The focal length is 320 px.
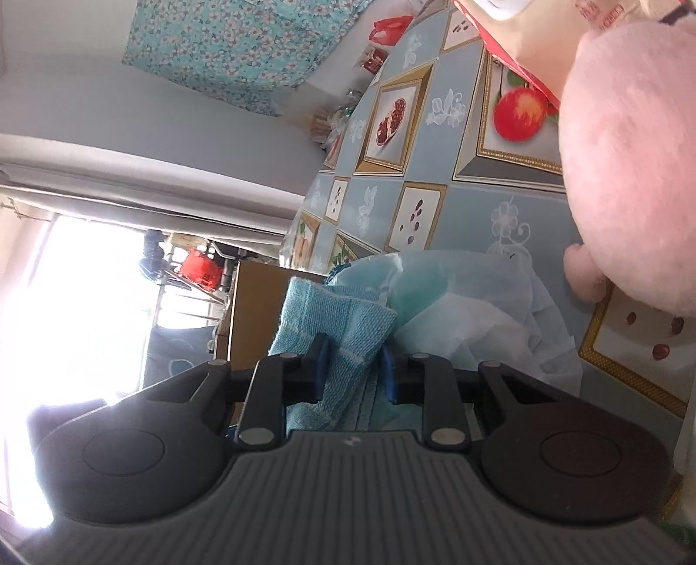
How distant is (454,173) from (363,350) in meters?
0.17

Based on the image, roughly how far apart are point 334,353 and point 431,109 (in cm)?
25.4

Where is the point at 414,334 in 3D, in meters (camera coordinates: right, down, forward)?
(0.022, 0.023, 0.119)

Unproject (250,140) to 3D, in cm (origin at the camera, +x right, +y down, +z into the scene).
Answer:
(-63.2, -81.1, 178.2)

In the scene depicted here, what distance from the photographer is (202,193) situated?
5.578 ft

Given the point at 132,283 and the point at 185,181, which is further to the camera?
the point at 132,283

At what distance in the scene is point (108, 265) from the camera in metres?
2.45

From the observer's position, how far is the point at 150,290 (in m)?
2.67

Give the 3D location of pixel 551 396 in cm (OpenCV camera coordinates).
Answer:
(4.9, 3.1, 6.6)

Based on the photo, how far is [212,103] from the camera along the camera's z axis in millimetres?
1708

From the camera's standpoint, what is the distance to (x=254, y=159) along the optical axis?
1.77 meters

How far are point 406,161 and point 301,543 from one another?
0.31m

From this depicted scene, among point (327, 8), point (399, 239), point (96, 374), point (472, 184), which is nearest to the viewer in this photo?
point (472, 184)

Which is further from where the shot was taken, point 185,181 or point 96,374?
point 96,374

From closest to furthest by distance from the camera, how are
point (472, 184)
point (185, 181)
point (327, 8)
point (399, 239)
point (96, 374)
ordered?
1. point (472, 184)
2. point (399, 239)
3. point (327, 8)
4. point (185, 181)
5. point (96, 374)

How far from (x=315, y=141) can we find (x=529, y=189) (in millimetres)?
2008

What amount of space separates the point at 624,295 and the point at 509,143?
0.12 meters

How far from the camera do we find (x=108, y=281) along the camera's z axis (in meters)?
2.44

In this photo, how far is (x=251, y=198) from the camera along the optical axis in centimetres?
179.7

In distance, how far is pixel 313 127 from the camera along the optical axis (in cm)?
192.9

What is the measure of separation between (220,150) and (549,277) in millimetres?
1925

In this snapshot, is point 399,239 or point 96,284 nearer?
point 399,239

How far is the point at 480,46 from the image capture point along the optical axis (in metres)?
0.21
